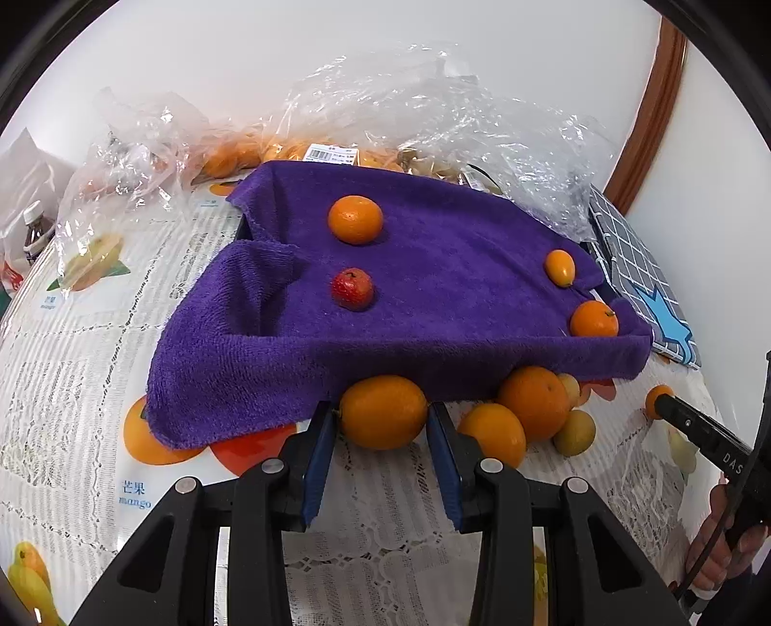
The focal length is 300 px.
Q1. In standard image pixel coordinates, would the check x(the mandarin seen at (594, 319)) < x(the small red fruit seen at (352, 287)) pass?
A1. No.

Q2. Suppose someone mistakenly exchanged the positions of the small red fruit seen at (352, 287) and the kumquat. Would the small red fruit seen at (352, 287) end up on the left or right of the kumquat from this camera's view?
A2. Right.

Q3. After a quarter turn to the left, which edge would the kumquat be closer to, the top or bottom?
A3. Top.

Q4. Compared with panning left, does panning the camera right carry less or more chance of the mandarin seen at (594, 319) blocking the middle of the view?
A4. More.

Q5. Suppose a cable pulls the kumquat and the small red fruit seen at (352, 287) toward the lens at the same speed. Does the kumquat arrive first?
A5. No.

